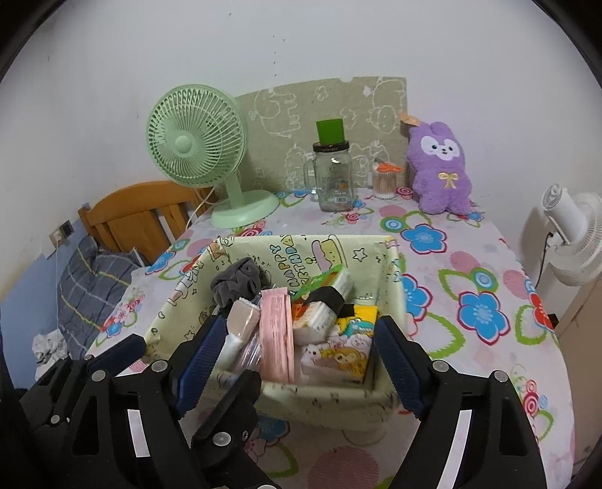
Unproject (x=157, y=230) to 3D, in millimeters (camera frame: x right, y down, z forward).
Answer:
(-551, -107, 780)

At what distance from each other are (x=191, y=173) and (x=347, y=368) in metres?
0.412

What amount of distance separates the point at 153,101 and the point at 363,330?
0.796 metres

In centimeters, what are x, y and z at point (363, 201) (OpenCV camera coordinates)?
(14.2, -12.4, 48.8)

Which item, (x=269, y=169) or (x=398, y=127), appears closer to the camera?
(x=398, y=127)

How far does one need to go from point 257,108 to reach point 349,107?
0.223 m

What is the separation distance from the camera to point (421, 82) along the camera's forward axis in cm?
35.9

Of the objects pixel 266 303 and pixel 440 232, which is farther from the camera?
pixel 440 232

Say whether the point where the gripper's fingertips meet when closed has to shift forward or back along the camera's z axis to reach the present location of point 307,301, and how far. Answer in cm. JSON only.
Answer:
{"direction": "forward", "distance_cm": 6.0}

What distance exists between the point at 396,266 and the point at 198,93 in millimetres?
397

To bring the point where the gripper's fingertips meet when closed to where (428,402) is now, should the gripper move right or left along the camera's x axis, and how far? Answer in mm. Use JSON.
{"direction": "right", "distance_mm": 40}

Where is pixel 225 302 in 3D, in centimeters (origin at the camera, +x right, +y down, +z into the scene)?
(-7.2, 4.4, 21.7)

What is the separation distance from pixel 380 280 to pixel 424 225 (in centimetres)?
23.9

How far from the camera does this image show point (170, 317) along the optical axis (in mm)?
178

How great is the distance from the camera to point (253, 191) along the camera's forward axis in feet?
1.892

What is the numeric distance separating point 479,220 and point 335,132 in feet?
1.114

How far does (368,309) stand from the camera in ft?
0.647

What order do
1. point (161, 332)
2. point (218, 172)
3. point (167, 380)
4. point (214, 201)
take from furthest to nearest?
point (214, 201) → point (218, 172) → point (161, 332) → point (167, 380)

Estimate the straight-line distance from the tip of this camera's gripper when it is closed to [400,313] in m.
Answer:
0.065

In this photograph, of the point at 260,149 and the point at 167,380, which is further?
the point at 260,149

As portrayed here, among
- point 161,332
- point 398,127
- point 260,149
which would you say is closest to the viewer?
point 161,332

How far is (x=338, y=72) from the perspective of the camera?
39.5cm

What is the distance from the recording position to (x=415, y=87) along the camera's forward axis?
37.0 cm

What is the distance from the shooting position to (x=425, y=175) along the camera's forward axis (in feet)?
1.287

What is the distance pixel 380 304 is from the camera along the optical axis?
0.648 ft

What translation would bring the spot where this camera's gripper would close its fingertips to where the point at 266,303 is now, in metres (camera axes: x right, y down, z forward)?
(-0.029, 0.002, 0.064)

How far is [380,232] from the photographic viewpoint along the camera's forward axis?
1.266 ft
